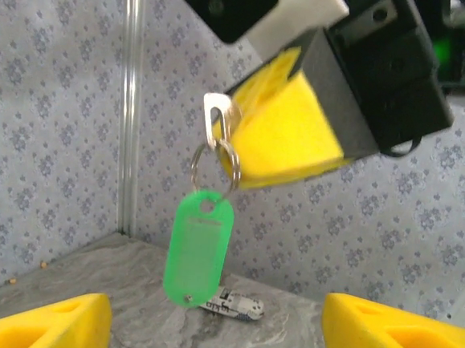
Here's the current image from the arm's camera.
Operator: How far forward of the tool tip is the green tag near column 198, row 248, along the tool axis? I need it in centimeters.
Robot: 2.9 cm.
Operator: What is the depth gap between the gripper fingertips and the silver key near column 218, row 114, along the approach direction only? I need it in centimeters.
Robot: 5.3 cm.
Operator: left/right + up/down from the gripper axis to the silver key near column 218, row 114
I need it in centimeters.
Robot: 0.1 cm right and 4.7 cm up.
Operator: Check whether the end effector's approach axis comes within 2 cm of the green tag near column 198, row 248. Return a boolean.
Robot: True
